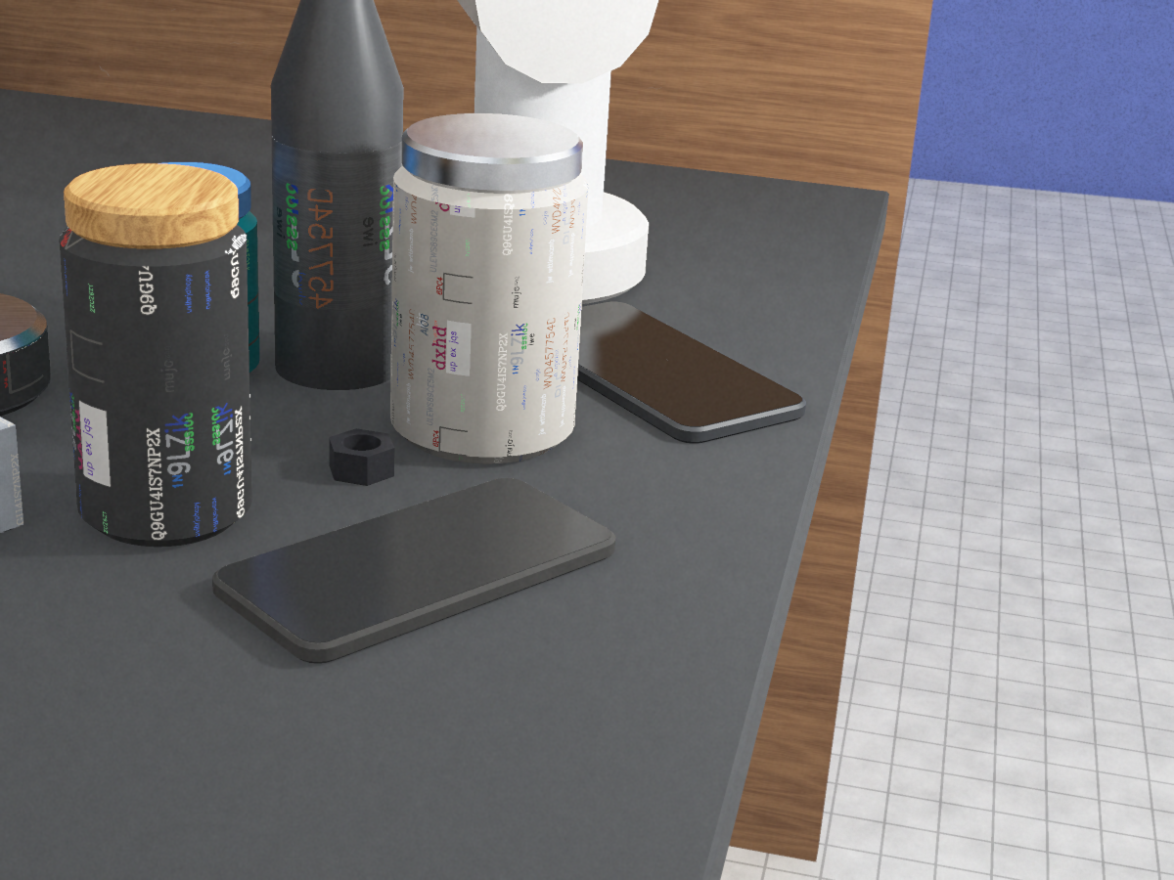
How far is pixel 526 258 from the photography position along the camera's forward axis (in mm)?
735

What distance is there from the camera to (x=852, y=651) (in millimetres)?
1830

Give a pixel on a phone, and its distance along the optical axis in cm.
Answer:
[410, 568], 66.9 cm

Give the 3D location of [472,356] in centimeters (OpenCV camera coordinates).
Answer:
(-4.8, -3.5, 74.9)

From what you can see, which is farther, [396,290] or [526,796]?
[396,290]

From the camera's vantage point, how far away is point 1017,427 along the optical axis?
239.3 cm

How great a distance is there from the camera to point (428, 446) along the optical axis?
0.773 m

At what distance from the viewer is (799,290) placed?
101.1 cm

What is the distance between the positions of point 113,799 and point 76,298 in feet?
0.655

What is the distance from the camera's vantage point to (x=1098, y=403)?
2490 millimetres

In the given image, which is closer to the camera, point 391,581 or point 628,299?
point 391,581

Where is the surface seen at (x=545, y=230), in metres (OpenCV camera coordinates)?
(-0.017, -0.087, 0.734)

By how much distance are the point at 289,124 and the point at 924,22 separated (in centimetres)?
57.7

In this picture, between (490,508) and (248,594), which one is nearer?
(248,594)

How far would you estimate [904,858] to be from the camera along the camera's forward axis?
4.986ft

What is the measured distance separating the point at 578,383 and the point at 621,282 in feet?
0.421

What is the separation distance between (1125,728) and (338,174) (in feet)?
3.909

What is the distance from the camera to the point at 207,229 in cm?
64.6
